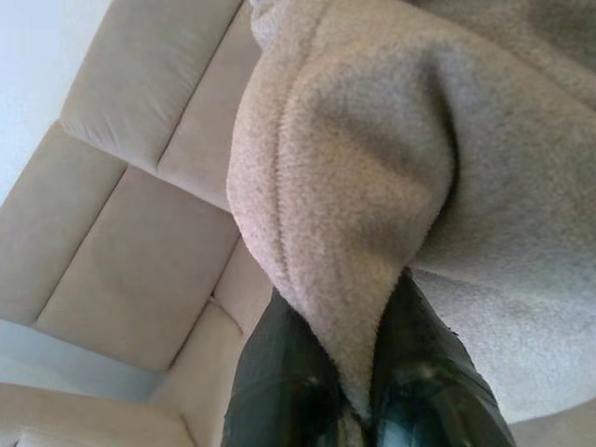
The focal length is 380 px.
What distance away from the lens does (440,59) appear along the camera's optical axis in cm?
6.0

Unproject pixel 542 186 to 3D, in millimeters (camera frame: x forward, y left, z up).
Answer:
(63, -40, 6)

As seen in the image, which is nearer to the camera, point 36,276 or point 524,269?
point 524,269

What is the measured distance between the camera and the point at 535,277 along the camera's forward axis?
7.3 centimetres

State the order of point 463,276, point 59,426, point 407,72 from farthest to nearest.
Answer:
point 59,426 → point 463,276 → point 407,72

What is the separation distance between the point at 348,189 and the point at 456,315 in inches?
2.41

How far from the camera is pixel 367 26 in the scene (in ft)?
0.207

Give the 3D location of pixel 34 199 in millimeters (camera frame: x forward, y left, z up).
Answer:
(955, 671, 64)

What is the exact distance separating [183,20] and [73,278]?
712mm

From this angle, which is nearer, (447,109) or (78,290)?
(447,109)

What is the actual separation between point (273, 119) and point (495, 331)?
0.082m

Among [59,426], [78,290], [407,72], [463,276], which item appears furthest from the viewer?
[78,290]

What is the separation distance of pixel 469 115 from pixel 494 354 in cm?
7.5

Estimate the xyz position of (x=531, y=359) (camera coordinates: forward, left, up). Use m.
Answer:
(0.104, -0.064, -0.037)

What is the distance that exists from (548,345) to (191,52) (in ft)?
2.918

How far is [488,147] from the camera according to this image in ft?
0.211

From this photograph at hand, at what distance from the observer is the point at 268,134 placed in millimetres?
62

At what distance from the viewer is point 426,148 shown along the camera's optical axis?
0.064 m

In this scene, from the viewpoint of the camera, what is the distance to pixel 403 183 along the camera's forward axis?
0.212ft

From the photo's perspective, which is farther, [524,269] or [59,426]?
[59,426]

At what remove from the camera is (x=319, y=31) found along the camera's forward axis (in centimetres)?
6.5

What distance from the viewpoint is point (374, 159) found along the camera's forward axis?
0.063 meters

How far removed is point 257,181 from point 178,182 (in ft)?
2.695
